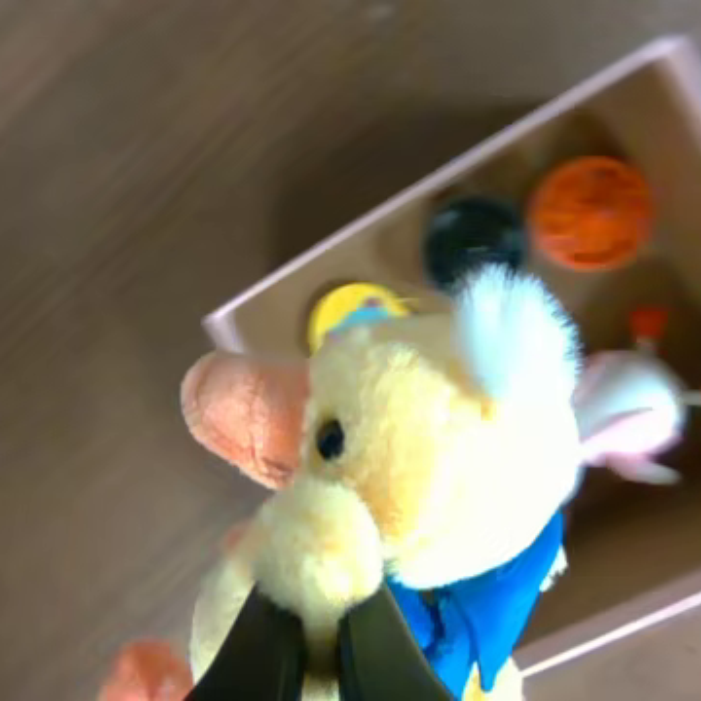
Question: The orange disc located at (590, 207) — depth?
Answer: approx. 28.7 cm

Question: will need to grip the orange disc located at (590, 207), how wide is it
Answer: approx. 5.5 cm

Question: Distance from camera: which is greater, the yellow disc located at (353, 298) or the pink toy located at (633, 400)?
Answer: the yellow disc

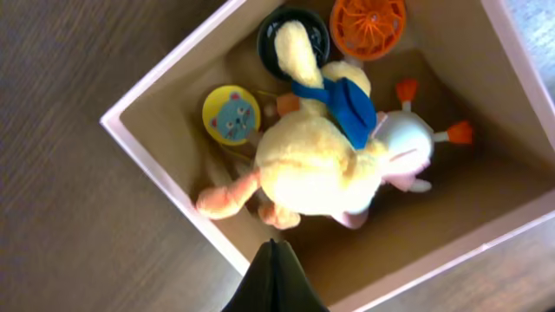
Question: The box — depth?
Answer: approx. 16.8 cm

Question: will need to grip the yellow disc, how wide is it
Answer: approx. 4.9 cm

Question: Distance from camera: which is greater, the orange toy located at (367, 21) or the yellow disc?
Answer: the yellow disc

